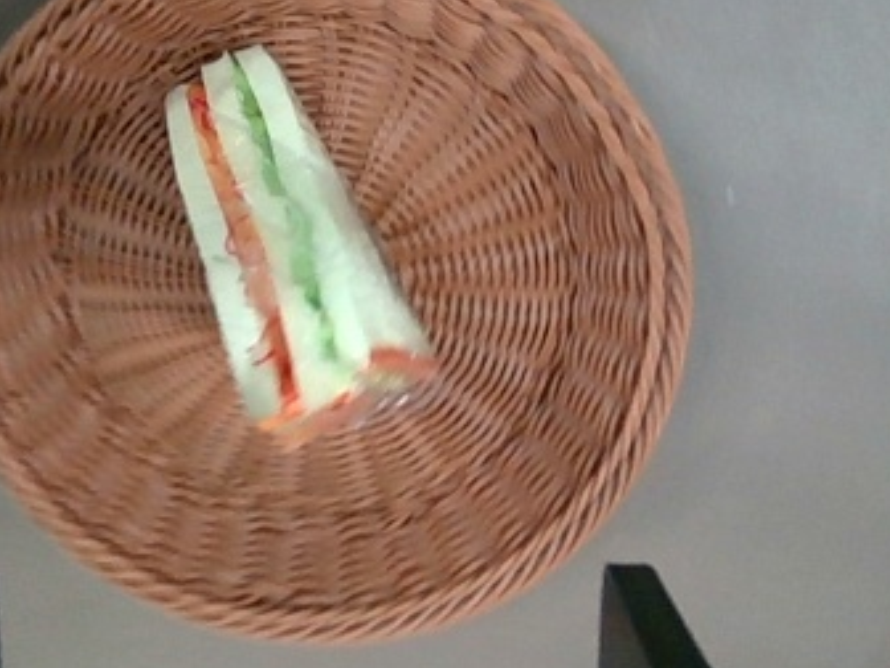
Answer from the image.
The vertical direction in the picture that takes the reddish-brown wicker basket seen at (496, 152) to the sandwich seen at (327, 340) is down.
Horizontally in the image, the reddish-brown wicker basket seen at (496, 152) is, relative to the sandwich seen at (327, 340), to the right.
